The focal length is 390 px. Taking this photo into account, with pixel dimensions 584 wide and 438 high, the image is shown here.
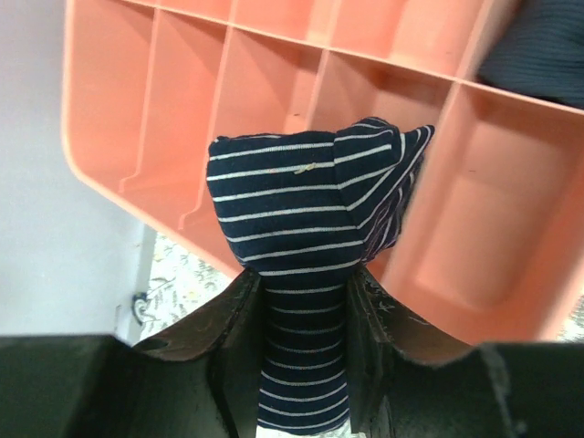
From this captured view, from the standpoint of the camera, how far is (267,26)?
8.63 inches

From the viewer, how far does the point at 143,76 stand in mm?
275

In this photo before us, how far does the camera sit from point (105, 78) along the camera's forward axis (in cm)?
26.5

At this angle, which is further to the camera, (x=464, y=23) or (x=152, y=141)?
(x=152, y=141)

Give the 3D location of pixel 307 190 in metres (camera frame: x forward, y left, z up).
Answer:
(0.113, -0.005, 0.008)

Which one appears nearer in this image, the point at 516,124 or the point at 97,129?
the point at 516,124

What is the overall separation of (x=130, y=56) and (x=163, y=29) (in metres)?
0.05

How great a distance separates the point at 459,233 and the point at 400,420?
17.3 centimetres

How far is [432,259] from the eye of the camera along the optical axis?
22.0 cm

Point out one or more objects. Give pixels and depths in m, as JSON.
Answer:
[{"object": "pink tray", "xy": [512, 228], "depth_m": 0.193}, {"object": "striped underwear", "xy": [311, 210], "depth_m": 0.113}]

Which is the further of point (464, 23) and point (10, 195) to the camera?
point (10, 195)

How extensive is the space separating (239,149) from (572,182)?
15.5cm

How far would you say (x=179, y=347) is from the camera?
0.07 meters

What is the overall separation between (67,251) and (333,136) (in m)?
0.31

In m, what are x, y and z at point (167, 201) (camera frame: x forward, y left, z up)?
(0.248, 0.076, 0.011)

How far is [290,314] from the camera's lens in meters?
0.12

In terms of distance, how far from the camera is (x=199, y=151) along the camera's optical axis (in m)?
0.28

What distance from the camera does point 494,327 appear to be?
19.8cm
